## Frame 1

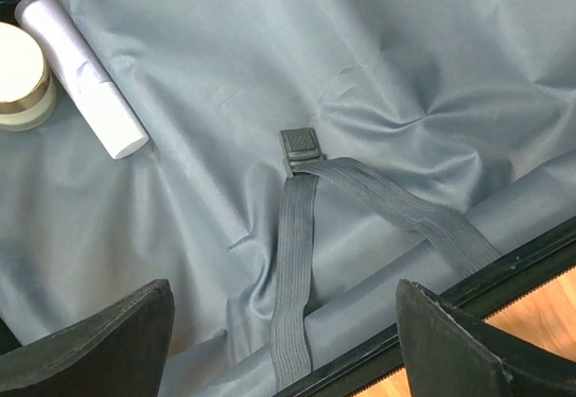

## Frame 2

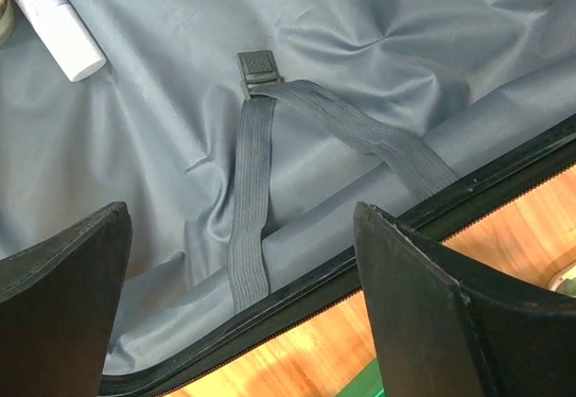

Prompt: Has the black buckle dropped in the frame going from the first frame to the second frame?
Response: no

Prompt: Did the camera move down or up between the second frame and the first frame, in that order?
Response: up

